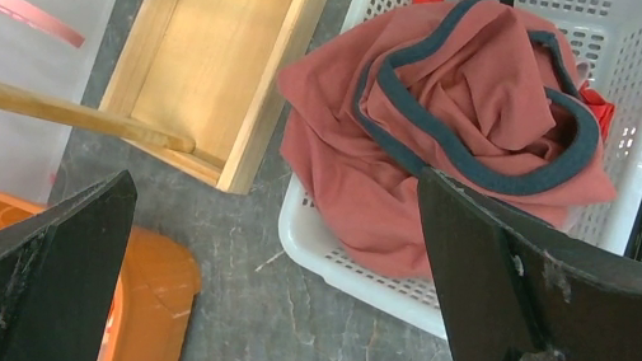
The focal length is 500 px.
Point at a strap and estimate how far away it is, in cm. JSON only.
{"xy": [576, 156], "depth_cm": 34.0}
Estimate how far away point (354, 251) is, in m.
0.450
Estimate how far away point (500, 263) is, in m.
0.093
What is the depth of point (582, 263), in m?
0.077
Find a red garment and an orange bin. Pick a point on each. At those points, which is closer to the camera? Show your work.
Red garment: at (483, 78), depth: about 36.8 cm
Orange bin: at (159, 280), depth: about 53.0 cm
Compare the depths: 36.8 < 53.0
Answer: red garment
